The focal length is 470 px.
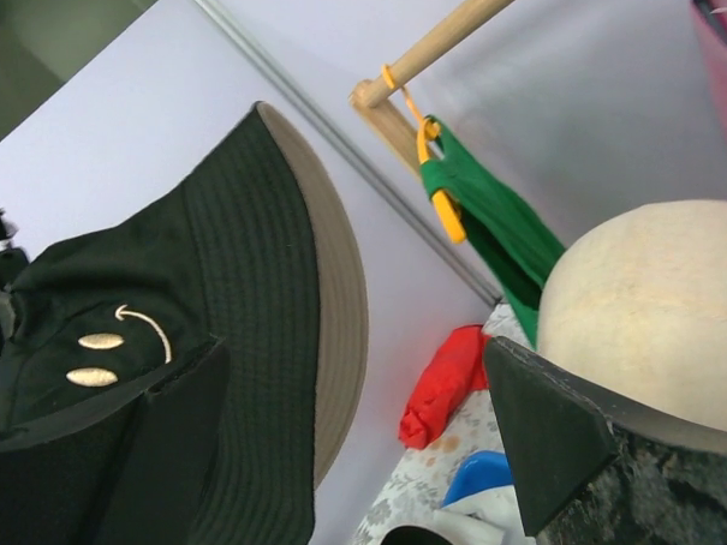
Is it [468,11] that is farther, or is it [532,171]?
[532,171]

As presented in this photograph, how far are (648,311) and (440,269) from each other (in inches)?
35.79

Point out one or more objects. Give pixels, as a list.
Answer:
- black hat (213,282)

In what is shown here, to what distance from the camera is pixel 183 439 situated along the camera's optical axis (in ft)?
0.347

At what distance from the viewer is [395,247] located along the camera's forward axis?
1064 millimetres

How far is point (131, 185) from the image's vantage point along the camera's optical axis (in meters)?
0.829

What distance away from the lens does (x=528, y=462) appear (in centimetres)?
10.9

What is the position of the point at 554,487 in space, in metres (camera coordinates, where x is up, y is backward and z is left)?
(-0.044, -0.095, -0.039)

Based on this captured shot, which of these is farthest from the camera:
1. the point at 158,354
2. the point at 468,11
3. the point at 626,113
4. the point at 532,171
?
the point at 532,171

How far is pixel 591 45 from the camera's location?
0.534 metres

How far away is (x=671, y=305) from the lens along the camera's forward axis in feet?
0.662

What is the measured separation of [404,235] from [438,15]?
522mm

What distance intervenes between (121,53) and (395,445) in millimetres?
954

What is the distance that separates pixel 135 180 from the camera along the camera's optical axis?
831 mm

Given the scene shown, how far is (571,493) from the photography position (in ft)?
0.284

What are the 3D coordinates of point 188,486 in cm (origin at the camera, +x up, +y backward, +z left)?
(-5.0, -10.8, 4.1)

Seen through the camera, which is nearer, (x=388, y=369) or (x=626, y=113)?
(x=626, y=113)

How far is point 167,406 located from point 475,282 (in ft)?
3.560
